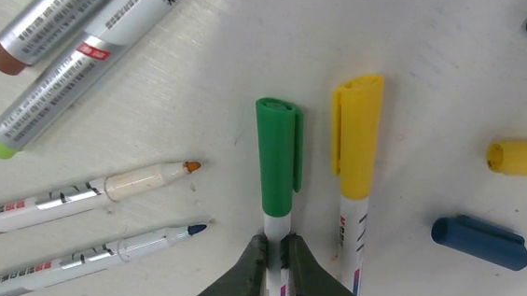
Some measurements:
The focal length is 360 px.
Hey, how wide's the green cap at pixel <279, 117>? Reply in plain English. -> The green cap at pixel <279, 117>: about 1.4 centimetres.
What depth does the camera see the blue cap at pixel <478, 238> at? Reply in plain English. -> It's 14.1 centimetres away.
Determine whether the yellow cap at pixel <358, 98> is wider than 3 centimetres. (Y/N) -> N
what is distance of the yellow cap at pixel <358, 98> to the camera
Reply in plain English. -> It's roughly 10.5 centimetres from the lens.
